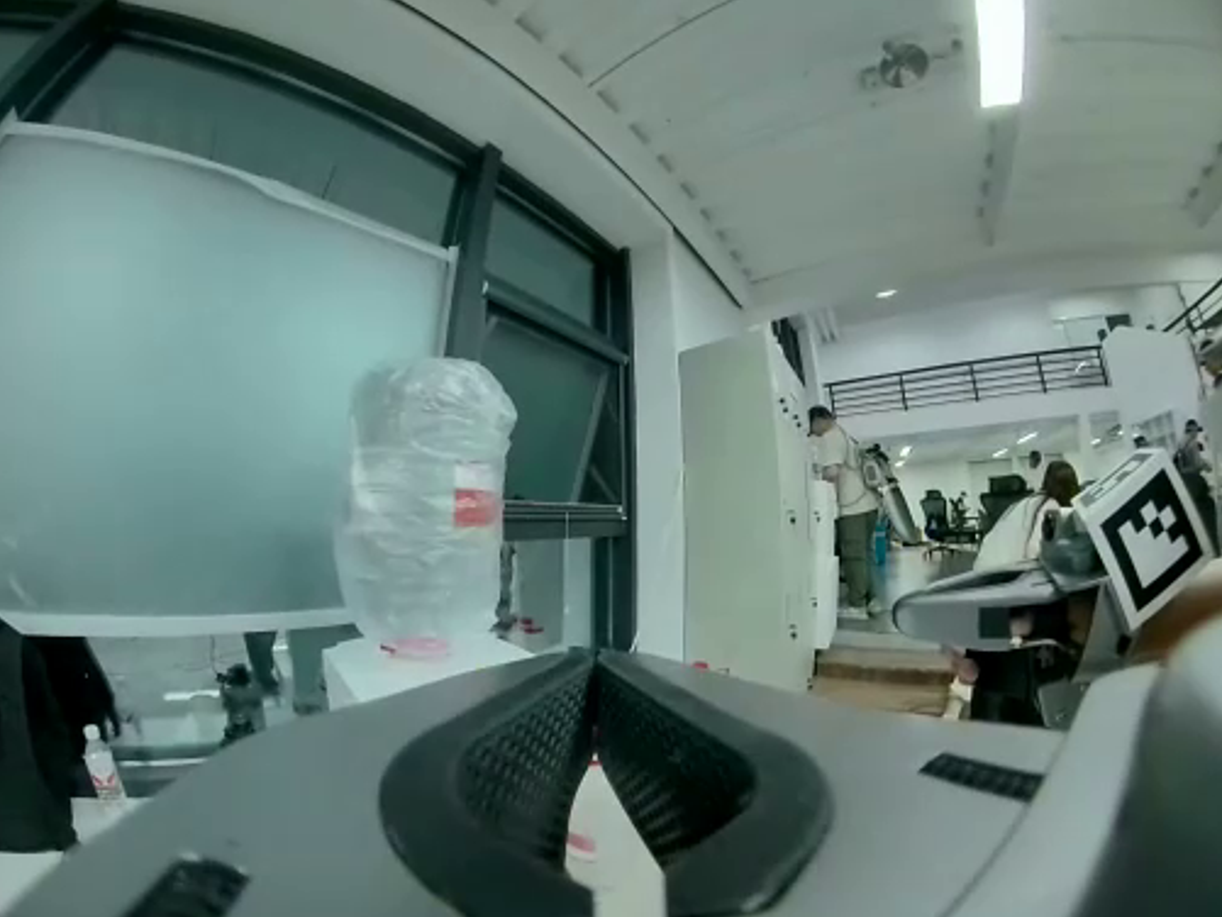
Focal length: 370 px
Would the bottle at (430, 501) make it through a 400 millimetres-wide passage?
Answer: Yes
